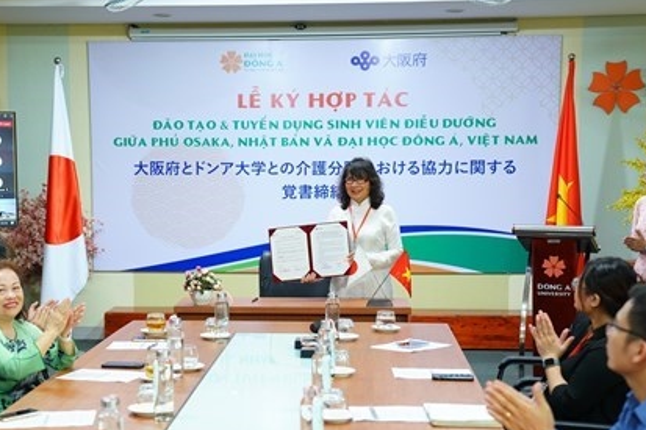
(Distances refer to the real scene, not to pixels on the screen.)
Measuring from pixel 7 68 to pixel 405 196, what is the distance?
3.49 m

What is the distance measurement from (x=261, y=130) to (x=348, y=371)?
4.34m

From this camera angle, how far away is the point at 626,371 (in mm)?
2141

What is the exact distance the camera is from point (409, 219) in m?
7.39

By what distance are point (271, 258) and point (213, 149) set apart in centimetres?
238

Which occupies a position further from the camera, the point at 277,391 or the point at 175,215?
the point at 175,215

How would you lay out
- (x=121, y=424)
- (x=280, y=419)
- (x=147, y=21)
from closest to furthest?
(x=121, y=424), (x=280, y=419), (x=147, y=21)

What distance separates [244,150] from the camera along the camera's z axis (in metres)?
7.36

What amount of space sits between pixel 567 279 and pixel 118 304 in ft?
12.0

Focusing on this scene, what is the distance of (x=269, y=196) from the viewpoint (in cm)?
739

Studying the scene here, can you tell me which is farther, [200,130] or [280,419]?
[200,130]

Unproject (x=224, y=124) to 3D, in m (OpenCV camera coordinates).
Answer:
(-0.82, -0.75, 7.35)

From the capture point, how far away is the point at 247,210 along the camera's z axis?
24.2 ft

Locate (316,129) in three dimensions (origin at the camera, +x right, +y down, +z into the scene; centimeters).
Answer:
(-5, -71, 735)

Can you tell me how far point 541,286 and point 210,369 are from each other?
3264 mm

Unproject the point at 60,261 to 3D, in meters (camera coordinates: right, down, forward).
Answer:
(-1.87, 0.33, 6.15)

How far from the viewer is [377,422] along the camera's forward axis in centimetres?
264

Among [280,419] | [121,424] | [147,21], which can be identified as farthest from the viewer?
[147,21]

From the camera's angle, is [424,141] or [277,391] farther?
[424,141]

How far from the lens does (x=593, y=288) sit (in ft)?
10.0

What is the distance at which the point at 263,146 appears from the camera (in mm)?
7361

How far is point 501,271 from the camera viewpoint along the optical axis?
7340 millimetres

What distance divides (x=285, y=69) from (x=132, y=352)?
4.05 meters
